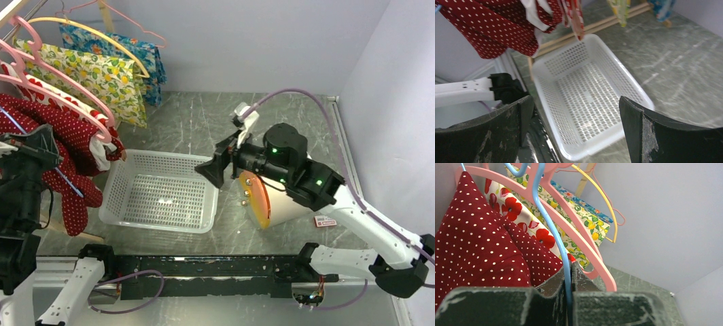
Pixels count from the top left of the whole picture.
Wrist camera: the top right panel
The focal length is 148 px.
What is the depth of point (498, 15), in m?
0.313
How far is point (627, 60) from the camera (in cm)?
57.1
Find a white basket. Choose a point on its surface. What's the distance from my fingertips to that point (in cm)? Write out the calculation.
Where the fingertips would meet: pixel (575, 99), depth ≈ 14.9 cm
White basket: pixel (538, 73), depth ≈ 52.1 cm
Forward = object depth - fingertip depth = 52.1 - 14.9 = 37.2 cm
Right of the fingertips ≈ -14.6 cm
Down from the fingertips ≈ -4.6 cm
Total distance = √(forward² + right² + down²) = √(37.2² + (-14.6)² + (-4.6)²) = 40.2 cm
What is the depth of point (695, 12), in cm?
56.7
